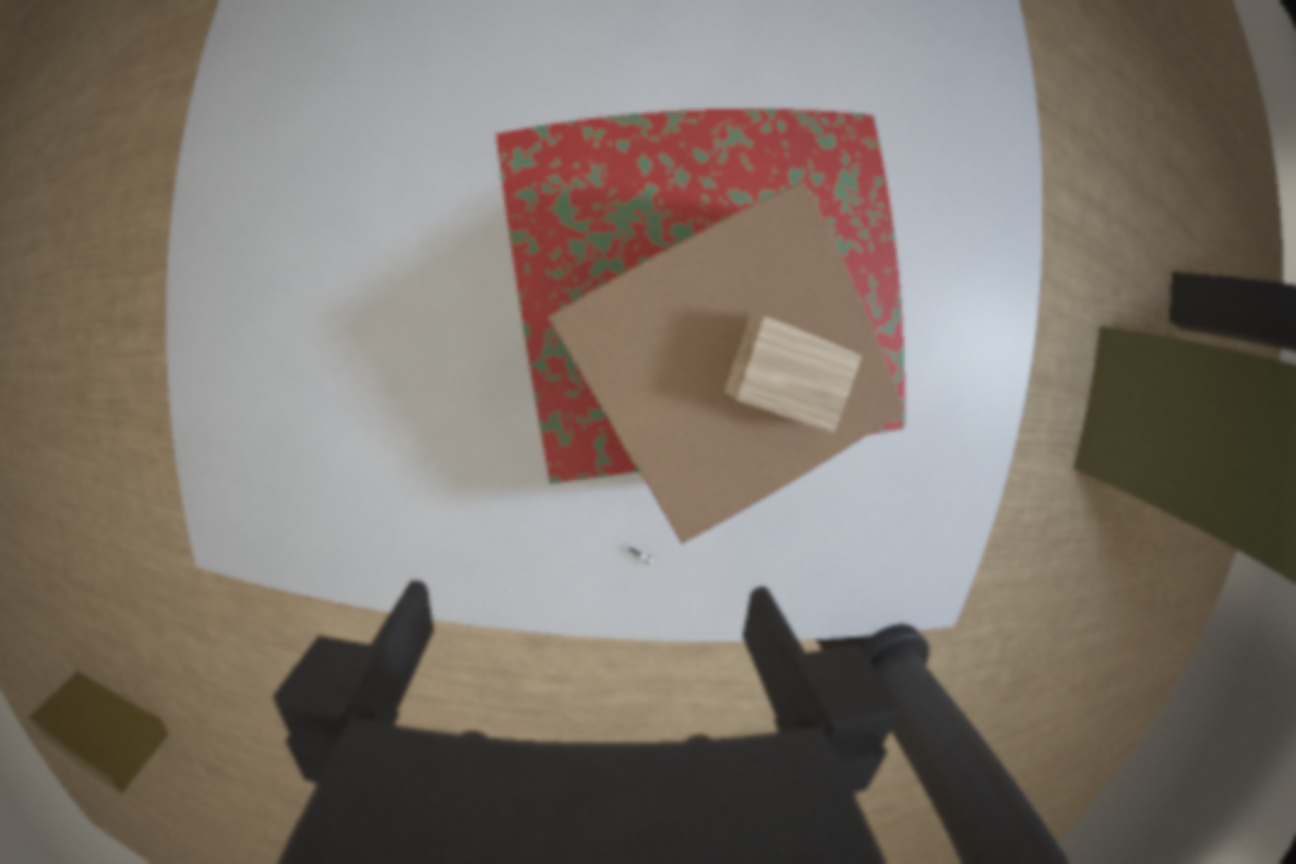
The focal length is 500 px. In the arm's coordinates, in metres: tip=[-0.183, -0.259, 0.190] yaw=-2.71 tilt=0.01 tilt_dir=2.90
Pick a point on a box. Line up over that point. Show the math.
Box: pixel (690, 351)
Going straight down, the gripper lands at: (588, 427)
Error right in the image ≈ 0.045 m
Error up in the image ≈ 0.060 m
Image right, in the arm's axes = (cos(yaw), sin(yaw)) = (cos(-2.71), sin(-2.71)) = (-0.908, -0.418)
Image up, in the arm's axes = (-sin(yaw), cos(yaw)) = (0.418, -0.908)
Move = error right × image right + error up × image up = 0.045 × (-0.908, -0.418) + 0.060 × (0.418, -0.908) = (-0.016, -0.073) m
New position = tip + move = (-0.183, -0.259) + (-0.016, -0.073) = (-0.199, -0.332) m
Distance to move = √((-0.016)² + (-0.073)²) = 0.075 m
Lined up before the move (within 0.02 m)? 0.075 ≥ 0.02, so no
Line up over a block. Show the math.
Block: pixel (793, 373)
Going straight down, the gripper lands at: (588, 427)
Error right in the image ≈ 0.089 m
Error up in the image ≈ 0.054 m
Image right, in the arm's axes = (cos(yaw), sin(yaw)) = (cos(-2.71), sin(-2.71)) = (-0.908, -0.418)
Image up, in the arm's axes = (-sin(yaw), cos(yaw)) = (0.418, -0.908)
Move = error right × image right + error up × image up = 0.089 × (-0.908, -0.418) + 0.054 × (0.418, -0.908) = (-0.058, -0.086) m
New position = tip + move = (-0.183, -0.259) + (-0.058, -0.086) = (-0.241, -0.345) m
Distance to move = √((-0.058)² + (-0.086)²) = 0.104 m
Lined up before the move (within 0.02 m)? 0.104 ≥ 0.02, so no
